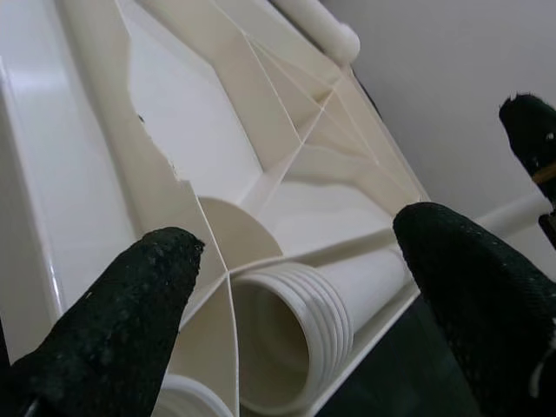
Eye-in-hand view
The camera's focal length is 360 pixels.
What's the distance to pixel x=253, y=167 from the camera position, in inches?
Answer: Around 10.3 in.
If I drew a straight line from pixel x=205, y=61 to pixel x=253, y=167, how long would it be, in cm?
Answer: Around 10.1 cm.
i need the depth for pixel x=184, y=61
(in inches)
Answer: Around 10.3 in.
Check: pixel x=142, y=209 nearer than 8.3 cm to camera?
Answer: No.
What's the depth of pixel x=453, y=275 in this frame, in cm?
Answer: Around 7.6 cm.
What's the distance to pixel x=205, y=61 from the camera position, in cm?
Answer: Around 28.6 cm.
